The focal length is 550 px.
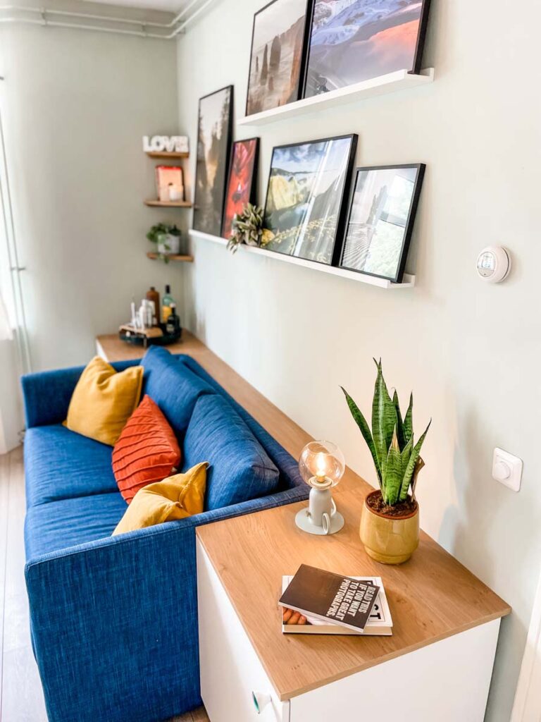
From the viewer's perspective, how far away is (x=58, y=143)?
3.42 metres

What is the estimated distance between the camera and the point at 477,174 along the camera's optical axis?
1316 mm

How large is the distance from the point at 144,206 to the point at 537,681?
11.1 ft

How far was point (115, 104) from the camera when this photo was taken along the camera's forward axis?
11.5 ft

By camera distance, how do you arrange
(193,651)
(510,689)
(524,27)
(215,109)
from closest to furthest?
(524,27) → (510,689) → (193,651) → (215,109)

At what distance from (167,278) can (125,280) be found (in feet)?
0.97

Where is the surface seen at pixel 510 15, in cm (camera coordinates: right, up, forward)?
(52, 75, 119)

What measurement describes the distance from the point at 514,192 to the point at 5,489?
3.07 meters

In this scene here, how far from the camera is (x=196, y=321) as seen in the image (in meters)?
3.77

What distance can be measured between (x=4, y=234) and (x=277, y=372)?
6.83ft

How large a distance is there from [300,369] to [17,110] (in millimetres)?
2460

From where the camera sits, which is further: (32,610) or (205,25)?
(205,25)

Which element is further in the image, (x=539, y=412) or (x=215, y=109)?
(x=215, y=109)

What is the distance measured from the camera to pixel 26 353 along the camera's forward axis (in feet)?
12.0

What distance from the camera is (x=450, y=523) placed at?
1.53m

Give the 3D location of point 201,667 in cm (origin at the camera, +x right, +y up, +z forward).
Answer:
(-22, -97, 174)

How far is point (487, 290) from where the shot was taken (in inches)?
51.9

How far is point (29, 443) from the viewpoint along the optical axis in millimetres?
2783

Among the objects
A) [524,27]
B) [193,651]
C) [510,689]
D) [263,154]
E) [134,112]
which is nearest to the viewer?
[524,27]

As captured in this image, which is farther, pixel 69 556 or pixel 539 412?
pixel 69 556

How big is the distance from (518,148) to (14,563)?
102 inches

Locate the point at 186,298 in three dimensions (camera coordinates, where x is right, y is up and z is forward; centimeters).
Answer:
(-61, 45, 397)

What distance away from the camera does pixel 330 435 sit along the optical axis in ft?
6.98
